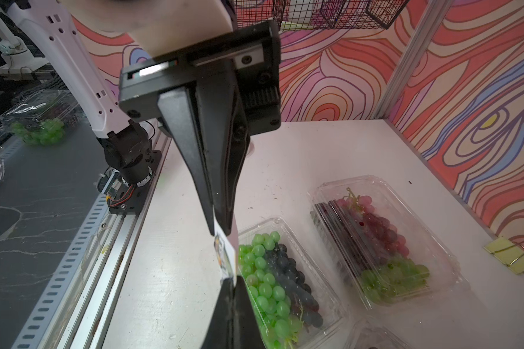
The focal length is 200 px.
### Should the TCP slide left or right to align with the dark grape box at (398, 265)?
right

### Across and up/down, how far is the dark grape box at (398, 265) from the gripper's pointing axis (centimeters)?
26.5 right, then 17.9 down

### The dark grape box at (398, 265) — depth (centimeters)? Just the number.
32.2

